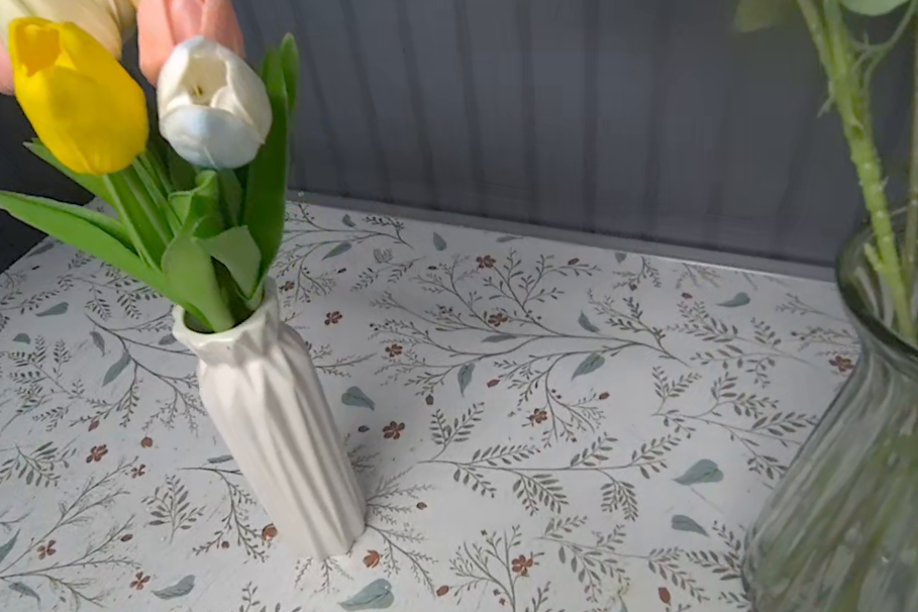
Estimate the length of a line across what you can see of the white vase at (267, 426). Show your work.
Actual size ≈ 5.5 cm
Opposite edges: (227, 444), (326, 401)
Apparent size = √((326 - 227)² + (444 - 401)²) = 108 px
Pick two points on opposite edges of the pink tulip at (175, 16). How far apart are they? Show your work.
Actual size ≈ 3.0 cm
Opposite edges: (139, 28), (227, 0)
Apparent size = √((227 - 139)² + (28 - 0)²) = 92 px
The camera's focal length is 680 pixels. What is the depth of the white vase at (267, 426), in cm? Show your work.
Distance from the camera = focal length · actual size / apparent size = 680 · 5.5 / 108 = 34.6 cm
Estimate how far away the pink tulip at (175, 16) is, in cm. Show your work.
Distance from the camera = focal length · actual size / apparent size = 680 · 3.0 / 92 = 22.2 cm
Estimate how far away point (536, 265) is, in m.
0.613
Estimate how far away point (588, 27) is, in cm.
52.1
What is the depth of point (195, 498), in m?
0.491
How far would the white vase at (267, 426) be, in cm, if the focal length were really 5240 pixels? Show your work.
Distance from the camera = focal length · actual size / apparent size = 5240 · 5.5 / 108 = 266.9 cm
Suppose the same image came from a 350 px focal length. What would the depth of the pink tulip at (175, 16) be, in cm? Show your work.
Distance from the camera = focal length · actual size / apparent size = 350 · 3.0 / 92 = 11.4 cm
